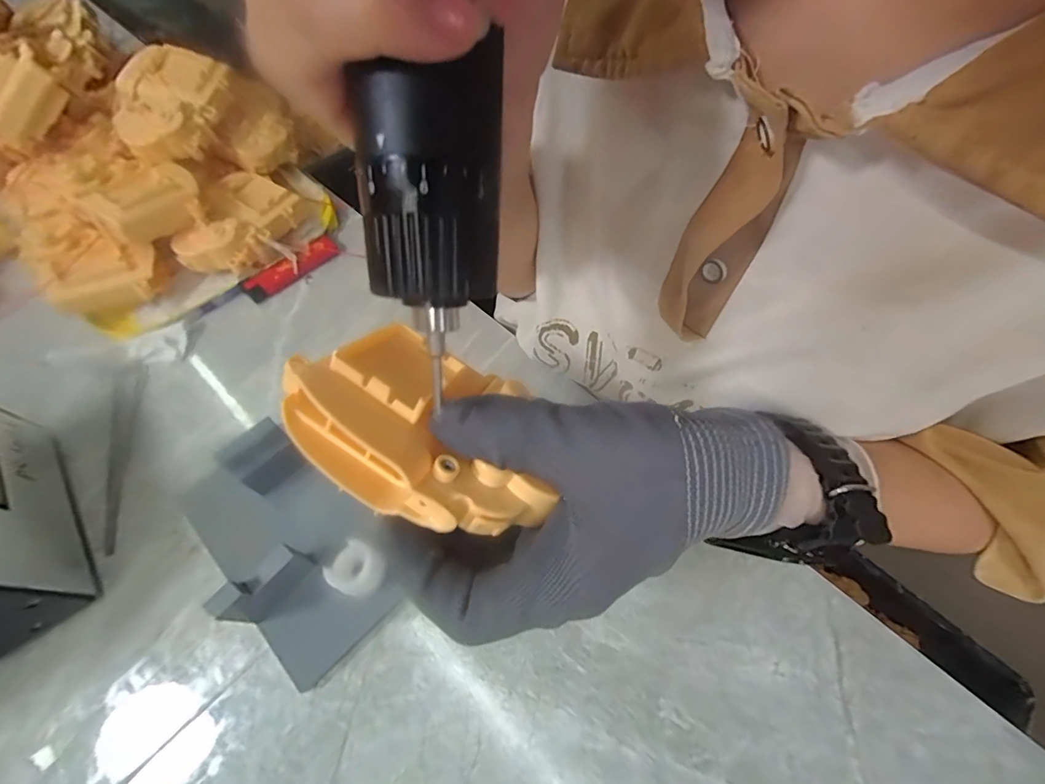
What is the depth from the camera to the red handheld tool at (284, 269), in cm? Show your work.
Edge pixels: (247, 295), (336, 243)
Real span parallel to the image plane: about 8.3 cm
Span in the image = sqrt((336 - 247)^2 + (295 - 243)^2) = 103 px
Focal length: about 440 px
Depth = focal length * real span / span in the image = 440 * 8.3 / 103 = 35.5 cm
